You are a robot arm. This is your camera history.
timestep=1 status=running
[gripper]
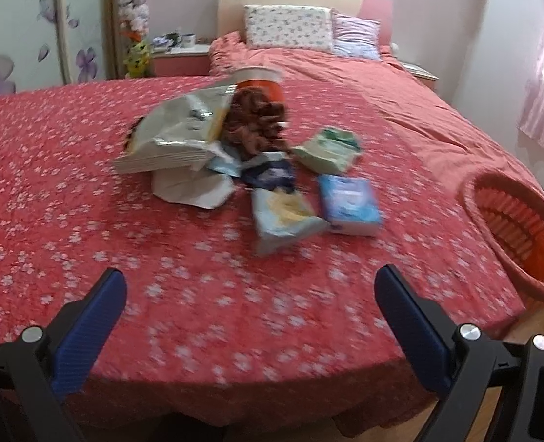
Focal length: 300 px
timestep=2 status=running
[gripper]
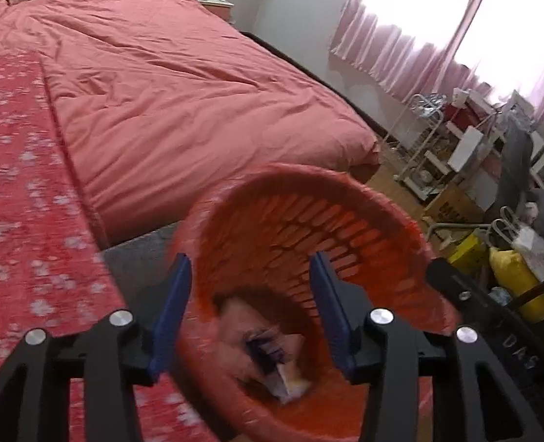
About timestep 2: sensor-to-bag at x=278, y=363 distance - 0.352 meters.
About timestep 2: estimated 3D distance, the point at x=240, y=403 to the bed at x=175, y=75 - 0.924 meters.
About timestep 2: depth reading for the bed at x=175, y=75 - 0.831 meters.
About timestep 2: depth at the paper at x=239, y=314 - 0.432 meters.
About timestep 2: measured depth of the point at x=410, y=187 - 1.861 meters.
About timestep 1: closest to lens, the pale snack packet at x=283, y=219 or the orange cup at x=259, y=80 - The pale snack packet.
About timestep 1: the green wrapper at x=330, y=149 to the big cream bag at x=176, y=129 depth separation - 0.099 meters.
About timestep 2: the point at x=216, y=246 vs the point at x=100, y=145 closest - The point at x=216, y=246.
